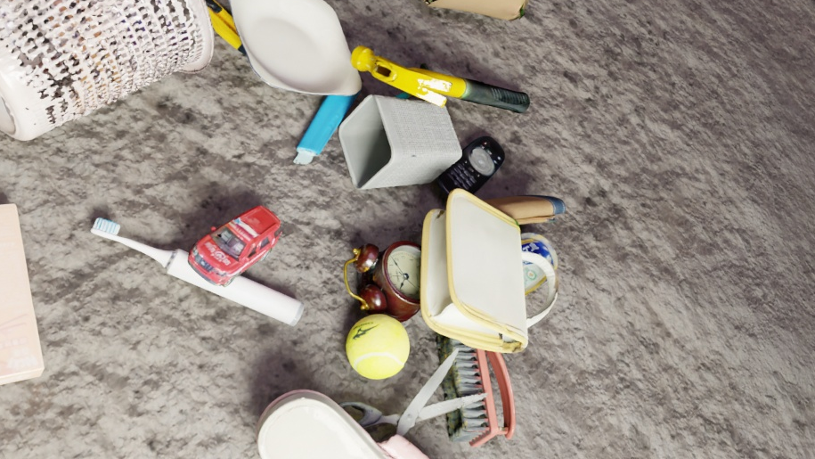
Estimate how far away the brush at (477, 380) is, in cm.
89.1
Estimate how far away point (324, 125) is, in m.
0.983
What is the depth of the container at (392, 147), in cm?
98.7
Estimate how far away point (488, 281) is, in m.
0.875
